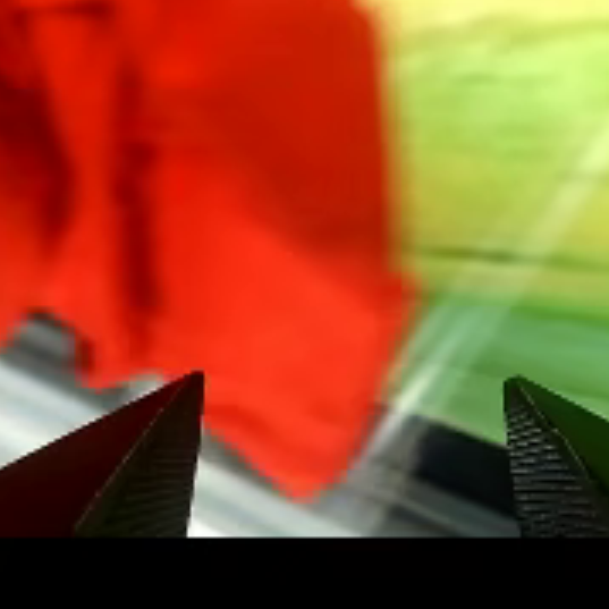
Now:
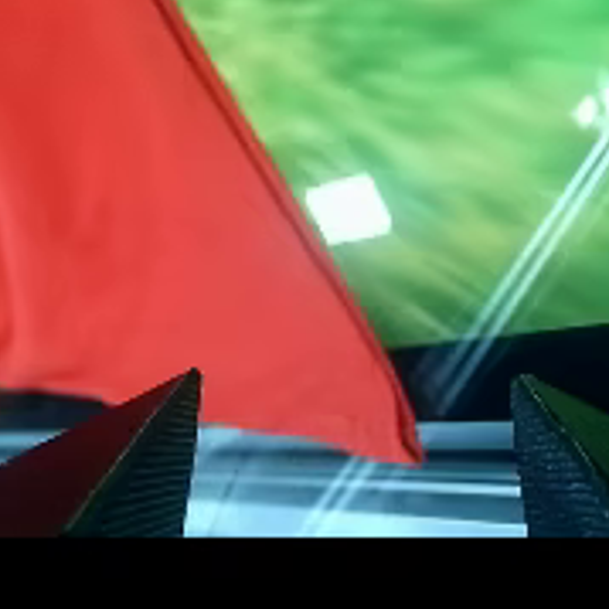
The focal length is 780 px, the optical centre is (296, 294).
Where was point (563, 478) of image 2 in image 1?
on the gripper
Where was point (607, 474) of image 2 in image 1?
on the gripper
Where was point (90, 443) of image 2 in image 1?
on the gripper
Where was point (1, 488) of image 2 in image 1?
on the gripper
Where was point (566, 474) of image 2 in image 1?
on the gripper
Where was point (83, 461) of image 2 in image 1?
on the gripper
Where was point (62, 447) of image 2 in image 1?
on the gripper
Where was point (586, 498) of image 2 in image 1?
on the gripper
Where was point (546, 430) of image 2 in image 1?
on the gripper
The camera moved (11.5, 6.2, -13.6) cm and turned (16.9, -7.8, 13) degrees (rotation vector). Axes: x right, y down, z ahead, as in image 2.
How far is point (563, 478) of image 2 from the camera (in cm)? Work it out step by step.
Same point in image 1: it moves with the camera, so can't triangulate
Depth ≈ 13.6 cm
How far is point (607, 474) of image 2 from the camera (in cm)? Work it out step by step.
Same point in image 1: it moves with the camera, so can't triangulate
Depth ≈ 11.9 cm
